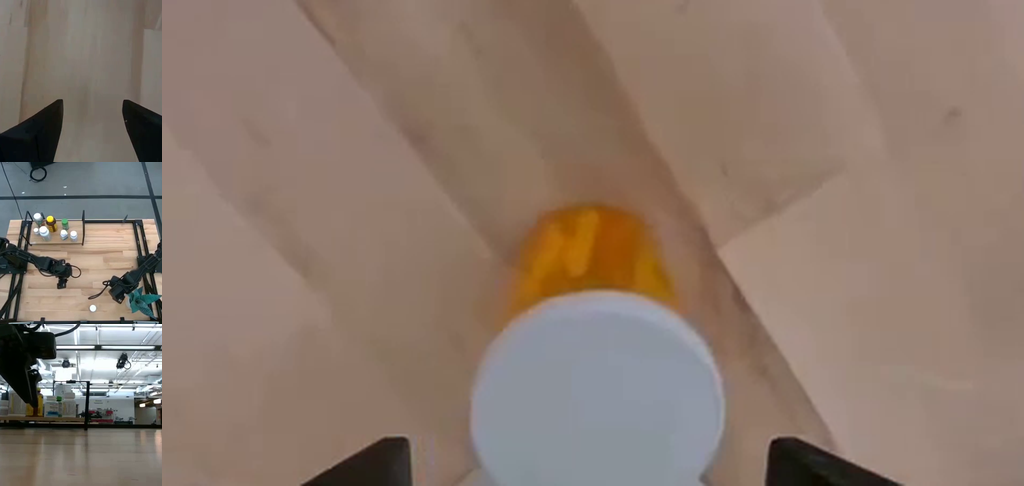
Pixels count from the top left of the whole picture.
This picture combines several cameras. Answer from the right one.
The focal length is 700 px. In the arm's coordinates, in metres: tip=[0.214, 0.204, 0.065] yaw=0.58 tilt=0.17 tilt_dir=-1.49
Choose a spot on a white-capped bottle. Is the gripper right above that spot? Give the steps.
White-capped bottle: pixel (598, 401)
Where the gripper would land: (599, 434)
Gap right in the picture ~ -0.001 m
Gap up in the picture ~ 0.006 m
Picture right, in the arm's axes = (cos(yaw), sin(yaw)) = (cos(0.58), sin(0.58)) = (0.836, 0.548)
Picture up, in the arm's axes = (-sin(yaw), cos(yaw)) = (-0.548, 0.836)
Move = gap right * picture right + gap up * picture up = -0.001 * (0.836, 0.548) + 0.006 * (-0.548, 0.836) = (-0.004, 0.004) m
Target = tip + move = (0.214, 0.204) + (-0.004, 0.004) = (0.210, 0.208) m
Distance to move = sqrt((-0.004)**2 + 0.004**2) = 0.006 m
Lined up (within 0.02 m)? 0.006 < 0.02, so yes
